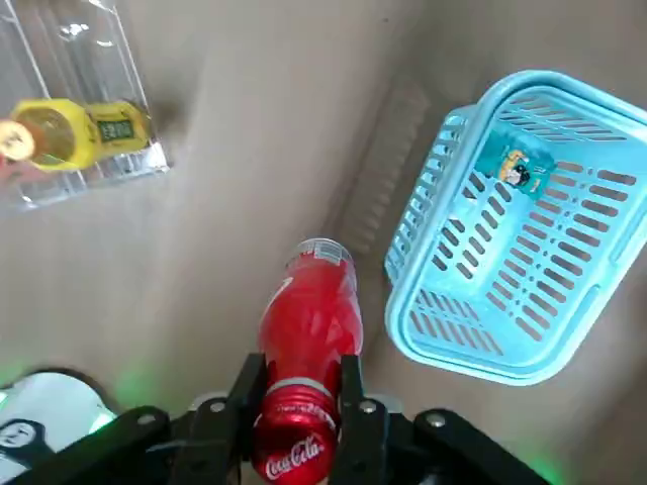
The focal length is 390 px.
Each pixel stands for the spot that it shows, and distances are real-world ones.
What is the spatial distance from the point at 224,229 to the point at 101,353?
0.924ft

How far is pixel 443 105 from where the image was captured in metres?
0.52

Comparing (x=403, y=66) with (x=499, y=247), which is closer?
(x=403, y=66)

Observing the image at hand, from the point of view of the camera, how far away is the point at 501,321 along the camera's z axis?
547mm

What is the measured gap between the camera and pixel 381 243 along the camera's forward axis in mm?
580

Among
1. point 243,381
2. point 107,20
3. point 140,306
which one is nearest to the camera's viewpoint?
point 243,381

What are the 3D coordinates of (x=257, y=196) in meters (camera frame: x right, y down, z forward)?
(-0.094, -0.071, 0.541)

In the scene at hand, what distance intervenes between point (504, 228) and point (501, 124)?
154 millimetres

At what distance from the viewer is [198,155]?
51.7 centimetres

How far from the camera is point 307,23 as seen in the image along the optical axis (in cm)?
47.6

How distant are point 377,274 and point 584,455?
23.44 inches

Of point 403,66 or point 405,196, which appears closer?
point 403,66

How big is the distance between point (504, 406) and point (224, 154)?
25.45 inches

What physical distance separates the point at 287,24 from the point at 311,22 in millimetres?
30

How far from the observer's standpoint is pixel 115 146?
408 mm

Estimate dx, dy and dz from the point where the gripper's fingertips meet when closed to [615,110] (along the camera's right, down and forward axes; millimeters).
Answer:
(283, -181, 213)

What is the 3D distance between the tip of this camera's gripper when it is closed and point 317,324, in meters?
0.02

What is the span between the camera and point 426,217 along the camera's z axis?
1.301 feet

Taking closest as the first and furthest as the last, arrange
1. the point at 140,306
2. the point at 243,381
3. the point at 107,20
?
the point at 243,381, the point at 107,20, the point at 140,306

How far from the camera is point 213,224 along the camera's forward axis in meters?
0.55

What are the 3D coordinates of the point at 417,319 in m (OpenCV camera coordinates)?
(0.116, 0.090, 0.495)

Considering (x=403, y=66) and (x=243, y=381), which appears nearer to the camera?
(x=243, y=381)

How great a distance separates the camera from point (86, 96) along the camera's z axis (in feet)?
1.58

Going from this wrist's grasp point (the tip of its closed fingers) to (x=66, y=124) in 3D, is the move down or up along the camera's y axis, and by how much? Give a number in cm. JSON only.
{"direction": "up", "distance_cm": 15.6}

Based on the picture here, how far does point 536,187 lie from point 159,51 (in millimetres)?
521

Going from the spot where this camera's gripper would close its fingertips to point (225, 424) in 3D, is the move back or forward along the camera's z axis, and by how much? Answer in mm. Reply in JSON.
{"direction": "back", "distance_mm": 55}

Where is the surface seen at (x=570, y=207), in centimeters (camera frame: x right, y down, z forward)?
(31.4, -5.2, 49.8)
